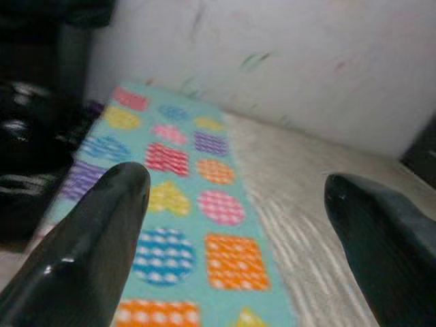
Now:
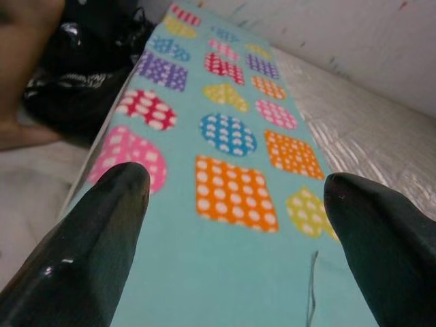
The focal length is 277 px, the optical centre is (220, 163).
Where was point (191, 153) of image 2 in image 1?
hidden
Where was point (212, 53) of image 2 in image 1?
[155, 142]
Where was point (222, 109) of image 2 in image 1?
[158, 219]
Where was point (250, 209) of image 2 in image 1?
out of view
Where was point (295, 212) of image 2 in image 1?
out of view
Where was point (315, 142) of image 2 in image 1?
[263, 234]
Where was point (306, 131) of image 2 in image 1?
[253, 220]
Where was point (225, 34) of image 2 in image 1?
[174, 112]
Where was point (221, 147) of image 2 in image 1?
[152, 277]
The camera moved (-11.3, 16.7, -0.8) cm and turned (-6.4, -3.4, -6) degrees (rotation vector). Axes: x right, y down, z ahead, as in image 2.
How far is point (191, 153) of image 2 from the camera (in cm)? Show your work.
Same point in image 1: hidden, so can't triangulate
Estimated depth ≈ 47.9 cm
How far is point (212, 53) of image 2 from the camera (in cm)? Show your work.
Same point in image 1: (155, 142)
Lens distortion: small
With the camera's turn undone = (155, 142) rotated by (6.4, 3.4, 6) degrees = (175, 105)
Shift in y = 105 − 53 = 52 px
Pixels from centre = 105 − 163 = -58 px
Depth = (focal length × move down − pixels from centre × move ahead) ÷ shift = (277 × 16.7 − (-58) × (-0.8)) ÷ 52 = (4625.9 − 46.4) ÷ 52 = 4579.5 ÷ 52 = 88.1 cm
